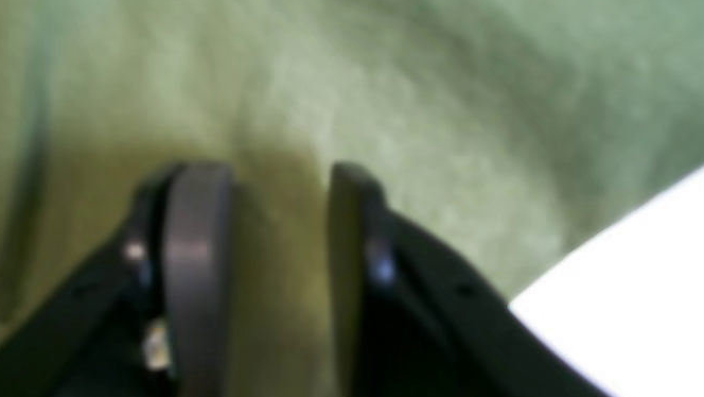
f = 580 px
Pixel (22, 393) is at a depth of 5.8 cm.
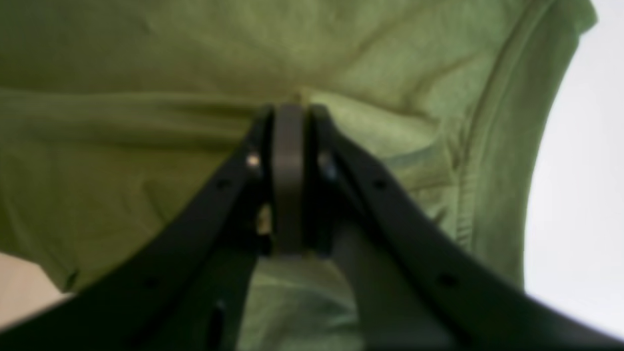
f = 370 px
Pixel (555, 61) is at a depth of 15.0 cm.
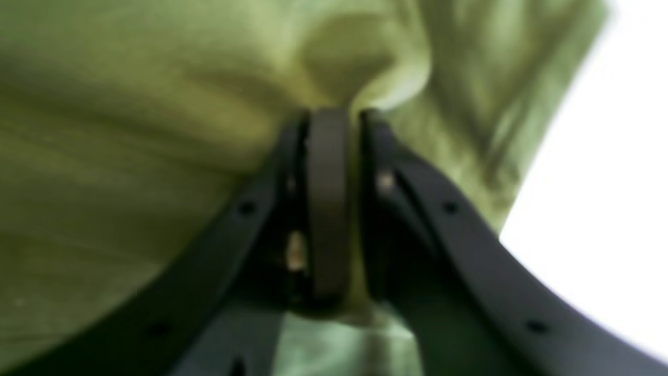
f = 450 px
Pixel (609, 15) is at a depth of 13.9 cm.
